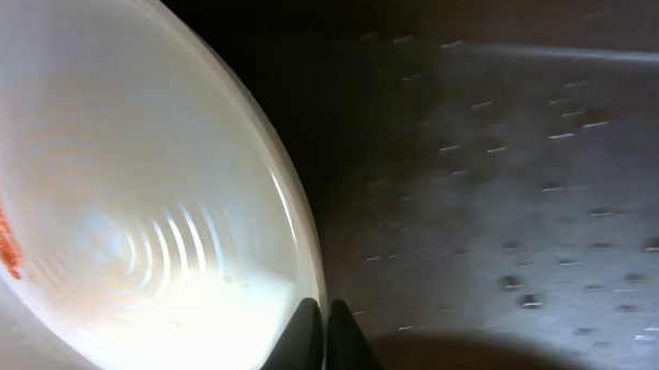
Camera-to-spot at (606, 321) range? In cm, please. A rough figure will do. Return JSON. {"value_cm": 10}
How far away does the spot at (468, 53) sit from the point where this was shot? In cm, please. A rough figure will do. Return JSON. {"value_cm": 9}
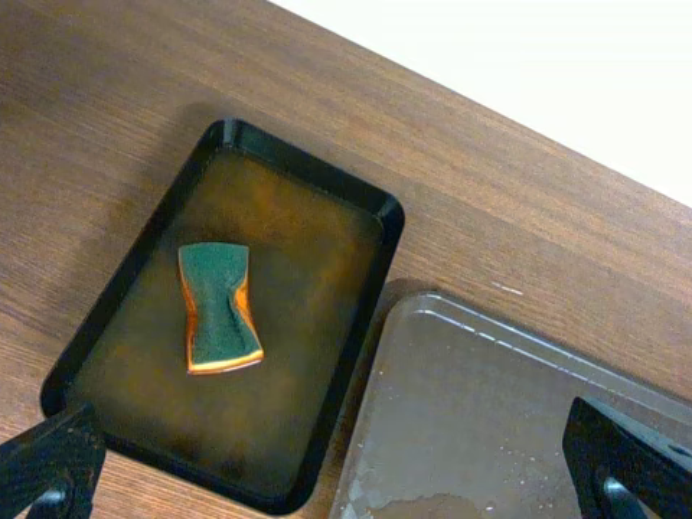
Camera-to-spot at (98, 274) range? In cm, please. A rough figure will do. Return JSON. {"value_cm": 36}
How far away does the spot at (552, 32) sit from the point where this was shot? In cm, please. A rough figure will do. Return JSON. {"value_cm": 46}
